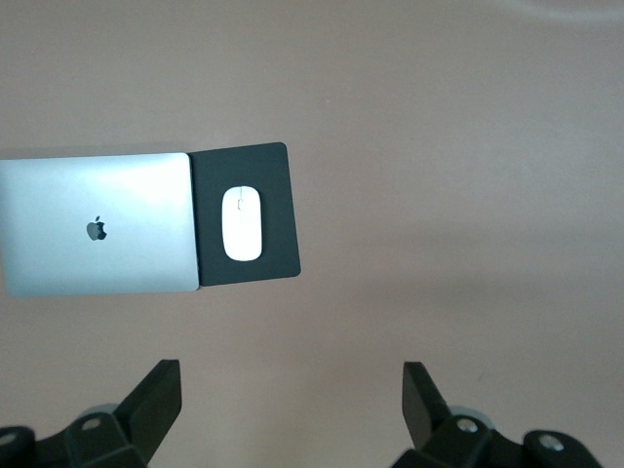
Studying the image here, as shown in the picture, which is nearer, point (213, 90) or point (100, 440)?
point (100, 440)

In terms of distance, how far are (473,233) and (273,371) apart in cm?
38.9

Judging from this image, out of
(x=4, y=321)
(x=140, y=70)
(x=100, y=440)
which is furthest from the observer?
(x=4, y=321)

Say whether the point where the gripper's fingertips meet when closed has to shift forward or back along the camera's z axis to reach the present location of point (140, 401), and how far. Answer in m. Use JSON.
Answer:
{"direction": "back", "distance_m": 0.047}

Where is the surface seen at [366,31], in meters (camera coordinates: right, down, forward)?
(0.076, -0.307, 0.557)

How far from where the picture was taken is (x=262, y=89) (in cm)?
56.5

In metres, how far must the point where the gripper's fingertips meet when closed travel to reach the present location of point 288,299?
0.439

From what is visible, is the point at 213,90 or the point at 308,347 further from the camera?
the point at 308,347

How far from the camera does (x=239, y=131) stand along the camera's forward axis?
571 mm

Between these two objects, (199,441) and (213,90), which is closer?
(213,90)

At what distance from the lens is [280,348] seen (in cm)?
60.9

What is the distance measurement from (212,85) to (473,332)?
56.3cm

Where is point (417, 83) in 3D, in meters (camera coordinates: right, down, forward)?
(0.155, -0.233, 0.566)

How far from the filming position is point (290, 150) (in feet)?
1.887

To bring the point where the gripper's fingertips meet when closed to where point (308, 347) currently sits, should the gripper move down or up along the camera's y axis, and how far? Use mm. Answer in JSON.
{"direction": "down", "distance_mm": 114}

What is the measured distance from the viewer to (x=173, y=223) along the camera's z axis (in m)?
0.576

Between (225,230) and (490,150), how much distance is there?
424 millimetres

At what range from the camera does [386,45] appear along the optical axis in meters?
0.560

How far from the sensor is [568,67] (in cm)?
56.7

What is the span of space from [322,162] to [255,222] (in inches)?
5.38

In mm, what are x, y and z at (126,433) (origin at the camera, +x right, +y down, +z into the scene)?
(-55, 57, 110)

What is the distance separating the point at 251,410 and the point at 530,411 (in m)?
0.467

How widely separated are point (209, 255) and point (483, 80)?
49.8cm

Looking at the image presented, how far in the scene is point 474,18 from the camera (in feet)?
1.829

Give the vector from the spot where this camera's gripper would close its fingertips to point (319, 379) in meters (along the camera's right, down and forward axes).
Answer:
(0.017, 0.169, 0.452)

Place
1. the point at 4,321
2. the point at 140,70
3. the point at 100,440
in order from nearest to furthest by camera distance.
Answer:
the point at 100,440 < the point at 140,70 < the point at 4,321

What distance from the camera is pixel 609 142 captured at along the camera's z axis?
58.0 centimetres
